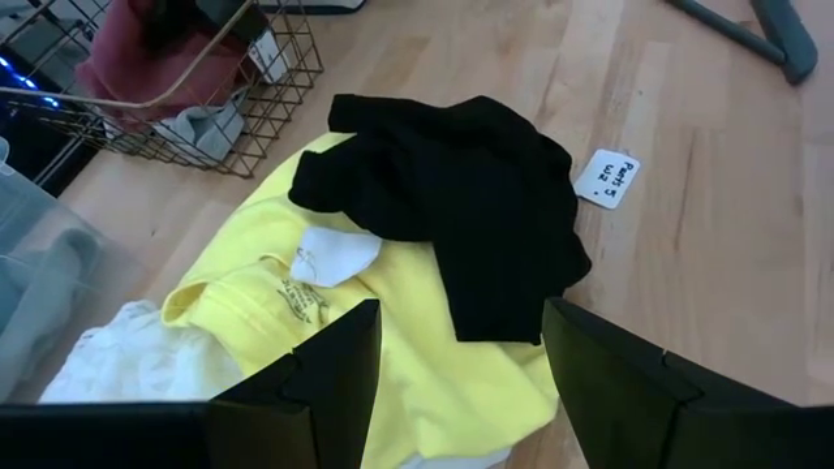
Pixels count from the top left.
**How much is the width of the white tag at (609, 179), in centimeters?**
3.6

